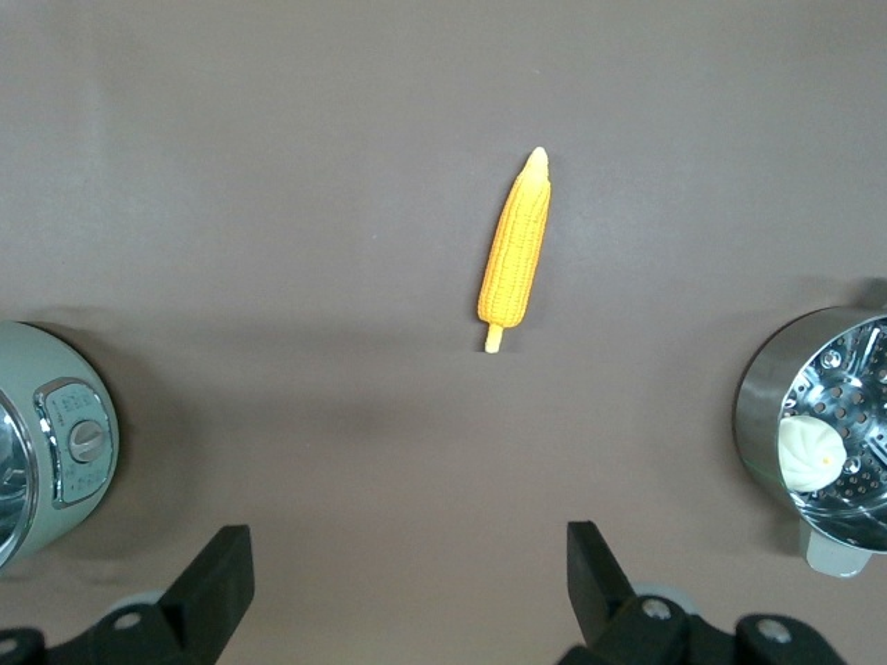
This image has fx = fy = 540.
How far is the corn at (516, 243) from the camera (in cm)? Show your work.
Actual size ≈ 21.4 cm
Edges: (490, 353), (540, 147)
Size in the image = √((540 - 490)² + (353 - 147)²) = 212 px
Depth = focal length × actual size / size in the image = 540 × 21.4 / 212 = 54.5 cm
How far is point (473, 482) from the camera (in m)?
0.594
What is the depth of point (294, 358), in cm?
58.0
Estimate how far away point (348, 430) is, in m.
0.589
